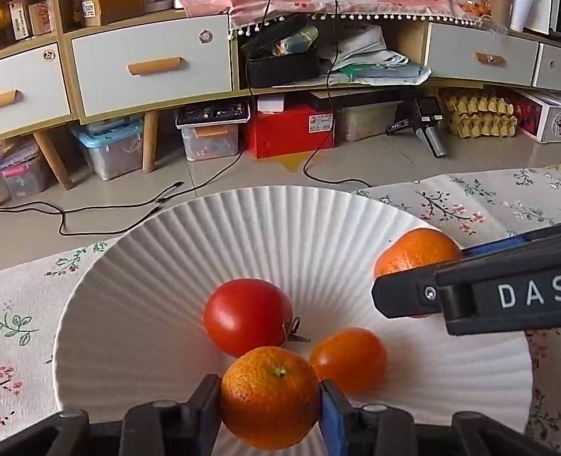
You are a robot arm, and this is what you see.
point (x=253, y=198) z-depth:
10in.
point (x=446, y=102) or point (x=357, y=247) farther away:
Point (x=446, y=102).
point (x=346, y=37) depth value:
43in.
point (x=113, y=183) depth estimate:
41in.
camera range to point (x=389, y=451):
3in.
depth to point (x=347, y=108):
45in.
